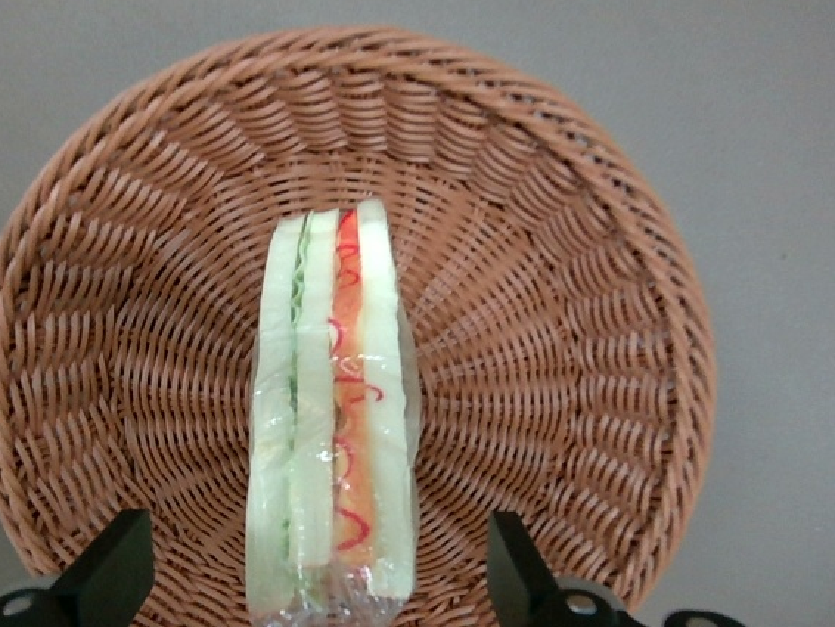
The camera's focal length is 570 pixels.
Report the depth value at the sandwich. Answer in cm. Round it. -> 17 centimetres
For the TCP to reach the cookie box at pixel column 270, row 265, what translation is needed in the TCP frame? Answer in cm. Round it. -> no cookie box in this image
